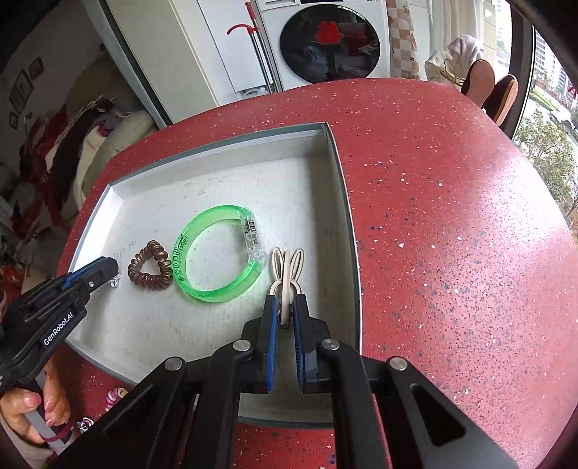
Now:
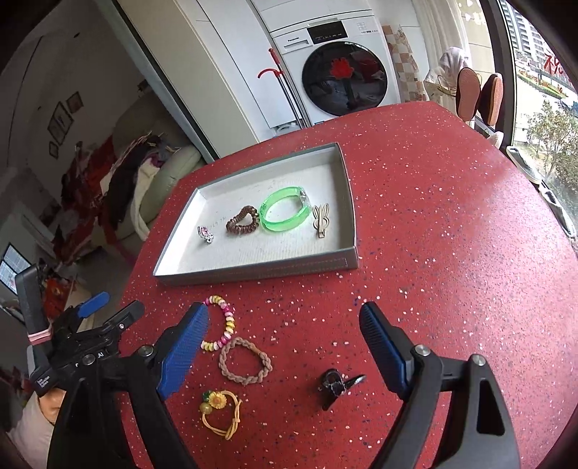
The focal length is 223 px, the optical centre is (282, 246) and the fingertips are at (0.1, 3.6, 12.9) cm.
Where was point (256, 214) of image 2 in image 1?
[165, 263]
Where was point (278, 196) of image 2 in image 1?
[209, 219]
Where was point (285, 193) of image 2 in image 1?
[222, 214]
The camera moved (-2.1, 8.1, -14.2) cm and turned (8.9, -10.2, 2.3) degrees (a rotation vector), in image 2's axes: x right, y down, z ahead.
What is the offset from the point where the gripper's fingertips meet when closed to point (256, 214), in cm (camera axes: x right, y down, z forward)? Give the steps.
In image 1: (165, 263)
Lens distortion: large, but it mostly cancels out here
With the camera's turn undone = (165, 263) rotated by (-8.9, 10.2, -2.3) degrees = (211, 300)
Parallax in y = 300 - 214 = 86 px
Pixels from centre = 300 - 246 = 54 px
Depth = (focal length × move down - pixels from centre × move ahead) / parallax = (223 × 8.1 - 54 × (-14.2)) / 86 = (1806.3 - (-766.8)) / 86 = 2573.1 / 86 = 29.9 cm
Right of the camera = (x - centre x) × depth / focal length = (256 - 282) × 29.9 / 223 = -3.5 cm
Down from the camera = (y - centre y) × depth / focal length = (214 - 246) × 29.9 / 223 = -4.3 cm
From the fingertips = (right, down, depth) - fingertips = (-3.5, -4.3, 29.9) - (0.1, 3.6, 12.9) = (-3.6, -7.9, 17.0) cm
Between the fingers? no
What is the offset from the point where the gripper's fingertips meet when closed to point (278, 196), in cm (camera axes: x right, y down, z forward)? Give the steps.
In image 1: (209, 219)
Lens distortion: small
With the camera's turn undone = (209, 219) rotated by (-8.9, 10.2, -2.3) degrees = (251, 256)
Parallax in y = 256 - 196 = 60 px
Pixels from centre = 256 - 246 = 10 px
Depth = (focal length × move down - pixels from centre × move ahead) / parallax = (223 × 8.1 - 10 × (-14.2)) / 60 = (1806.3 - (-142)) / 60 = 1948.3 / 60 = 32.5 cm
Right of the camera ≈ -0.7 cm
Down from the camera ≈ -7.4 cm
From the fingertips = (right, down, depth) - fingertips = (-0.7, -7.4, 32.5) - (0.1, 3.6, 12.9) = (-0.8, -11.0, 19.6) cm
Between the fingers? no
